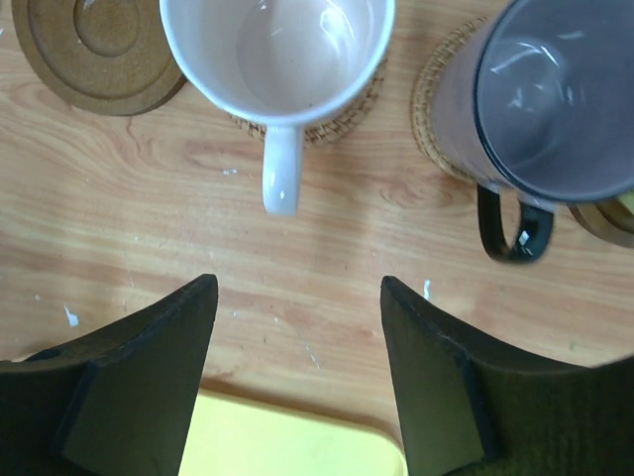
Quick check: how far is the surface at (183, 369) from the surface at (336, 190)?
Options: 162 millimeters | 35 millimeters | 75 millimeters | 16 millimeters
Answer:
162 millimeters
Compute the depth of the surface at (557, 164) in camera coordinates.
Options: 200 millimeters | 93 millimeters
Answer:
200 millimeters
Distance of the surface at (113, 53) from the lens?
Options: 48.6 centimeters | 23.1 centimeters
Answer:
23.1 centimeters
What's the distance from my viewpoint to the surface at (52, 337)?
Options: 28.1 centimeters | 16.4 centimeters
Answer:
28.1 centimeters
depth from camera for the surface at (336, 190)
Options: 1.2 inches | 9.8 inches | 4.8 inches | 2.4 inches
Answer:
9.8 inches
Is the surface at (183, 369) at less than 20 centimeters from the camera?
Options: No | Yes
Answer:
Yes
